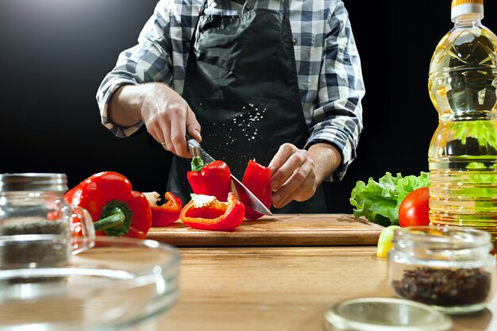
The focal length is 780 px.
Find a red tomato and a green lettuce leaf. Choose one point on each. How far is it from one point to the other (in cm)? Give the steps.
Red tomato: at (415, 209), depth ≈ 91.5 cm
Green lettuce leaf: at (384, 197), depth ≈ 103.0 cm
Gap across the image ≈ 1.9 cm
Depth gap = 103.0 - 91.5 = 11.5 cm
Distance = sqrt(gap across the image^2 + depth gap^2) = sqrt(1.9^2 + 11.5^2) = 11.7 cm
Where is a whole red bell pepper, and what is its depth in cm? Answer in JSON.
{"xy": [113, 205], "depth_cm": 87.7}
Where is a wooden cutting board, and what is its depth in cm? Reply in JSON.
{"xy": [275, 232], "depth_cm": 89.9}
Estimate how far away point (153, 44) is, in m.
1.395
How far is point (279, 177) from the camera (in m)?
1.133
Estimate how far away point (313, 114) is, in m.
1.396
